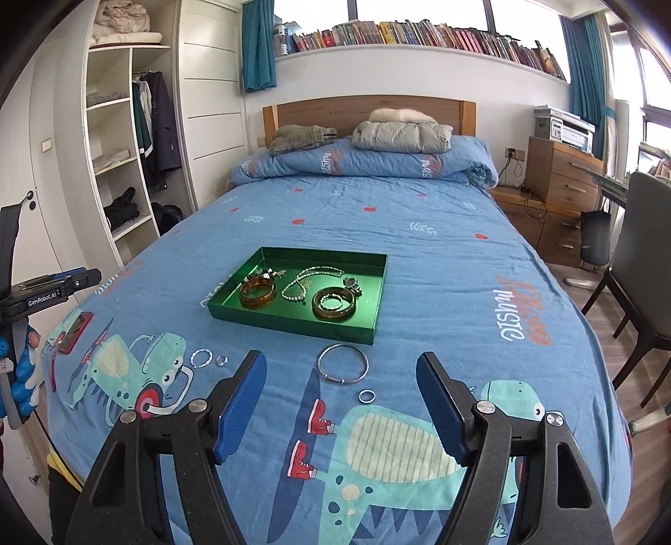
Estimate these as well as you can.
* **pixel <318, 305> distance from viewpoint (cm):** 45
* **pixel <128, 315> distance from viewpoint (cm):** 47
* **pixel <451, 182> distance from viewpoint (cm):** 122
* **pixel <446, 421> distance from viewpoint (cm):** 8
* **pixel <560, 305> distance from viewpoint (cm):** 41
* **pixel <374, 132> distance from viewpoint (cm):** 119
